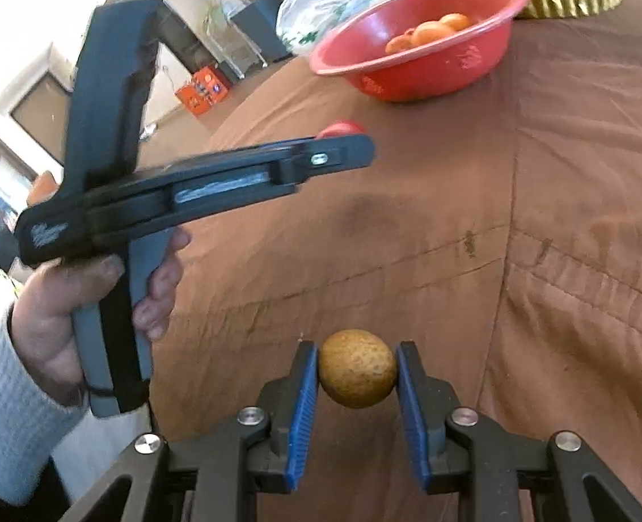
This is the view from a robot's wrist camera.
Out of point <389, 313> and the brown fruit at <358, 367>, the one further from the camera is point <389, 313>.
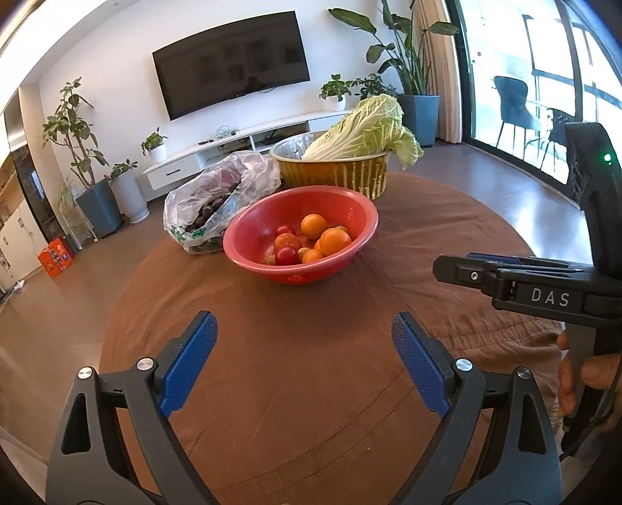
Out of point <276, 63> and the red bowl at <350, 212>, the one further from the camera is point <276, 63>.
